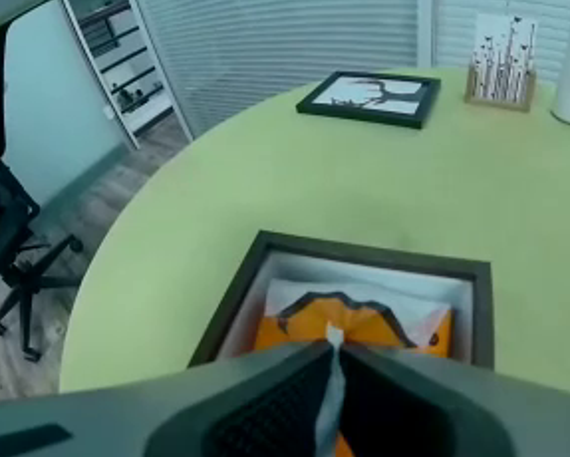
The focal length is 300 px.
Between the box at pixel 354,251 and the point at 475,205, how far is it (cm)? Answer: around 17.2 cm
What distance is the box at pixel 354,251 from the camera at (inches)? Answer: around 6.7 in
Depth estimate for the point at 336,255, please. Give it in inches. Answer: around 6.7 in
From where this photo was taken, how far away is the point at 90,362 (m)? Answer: around 0.239 m
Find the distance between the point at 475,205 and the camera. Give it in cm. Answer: around 25.5 cm
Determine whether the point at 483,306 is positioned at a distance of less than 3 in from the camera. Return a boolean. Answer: false
